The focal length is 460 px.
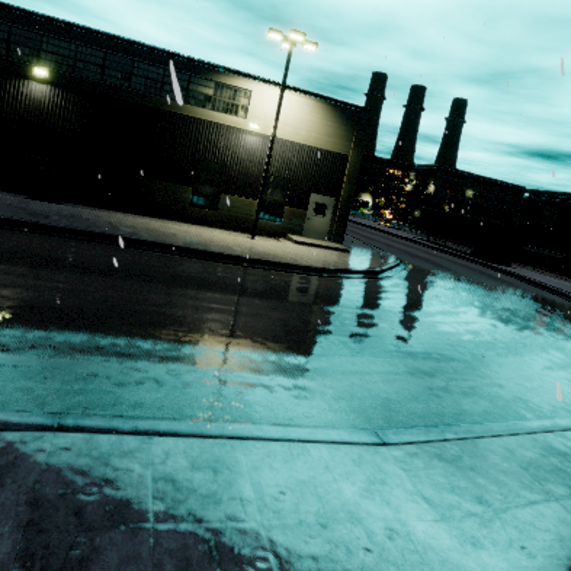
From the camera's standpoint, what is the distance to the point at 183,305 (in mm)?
10673

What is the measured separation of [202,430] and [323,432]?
4.82 ft

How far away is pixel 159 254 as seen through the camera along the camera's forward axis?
15459 millimetres

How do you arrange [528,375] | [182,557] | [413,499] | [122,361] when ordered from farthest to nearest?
[528,375] > [122,361] > [413,499] > [182,557]

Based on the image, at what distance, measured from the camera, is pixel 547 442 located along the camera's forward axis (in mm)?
6881

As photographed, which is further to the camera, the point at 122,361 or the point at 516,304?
the point at 516,304

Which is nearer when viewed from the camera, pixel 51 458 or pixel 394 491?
pixel 51 458

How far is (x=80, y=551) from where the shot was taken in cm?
364

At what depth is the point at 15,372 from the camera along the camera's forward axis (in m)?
6.44

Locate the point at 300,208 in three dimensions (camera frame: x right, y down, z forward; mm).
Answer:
(866, -4329, 25391)

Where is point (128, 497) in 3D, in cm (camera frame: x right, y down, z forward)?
(-130, 176, 423)

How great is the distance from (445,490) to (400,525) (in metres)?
0.96

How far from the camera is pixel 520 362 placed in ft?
38.8

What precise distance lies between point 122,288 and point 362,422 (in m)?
6.58

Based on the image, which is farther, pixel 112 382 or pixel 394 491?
pixel 112 382

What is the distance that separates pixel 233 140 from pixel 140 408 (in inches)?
780

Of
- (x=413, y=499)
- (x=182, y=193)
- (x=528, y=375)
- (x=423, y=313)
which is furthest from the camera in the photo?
(x=182, y=193)

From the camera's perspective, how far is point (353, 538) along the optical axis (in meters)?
4.25

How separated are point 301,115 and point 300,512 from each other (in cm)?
2266

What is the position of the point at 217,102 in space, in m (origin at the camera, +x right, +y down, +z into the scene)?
(-3.43, -9.39, 23.21)

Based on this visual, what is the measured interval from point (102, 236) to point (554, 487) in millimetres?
14103

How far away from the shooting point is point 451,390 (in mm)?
8943

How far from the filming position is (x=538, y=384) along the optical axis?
10371mm
